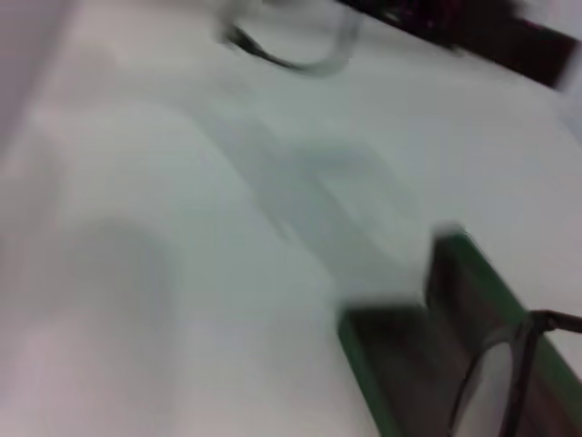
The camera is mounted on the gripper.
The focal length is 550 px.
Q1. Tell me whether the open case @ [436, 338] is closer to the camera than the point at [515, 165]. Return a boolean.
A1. true

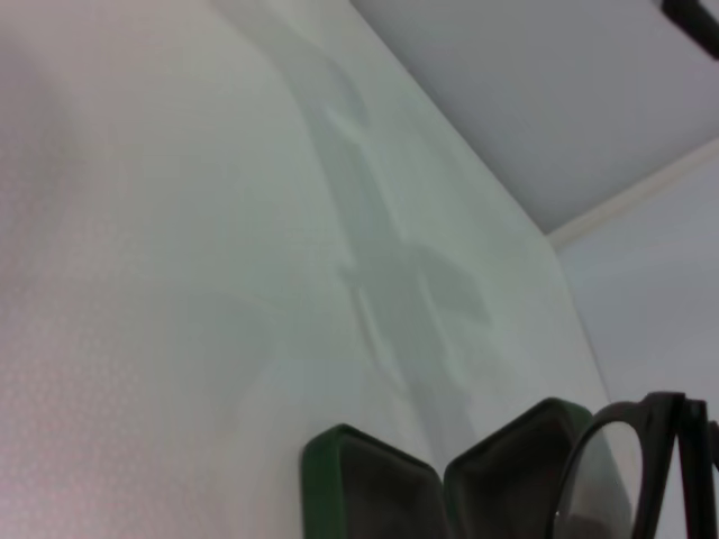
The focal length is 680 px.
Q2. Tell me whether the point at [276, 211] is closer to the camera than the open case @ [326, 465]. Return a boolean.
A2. false

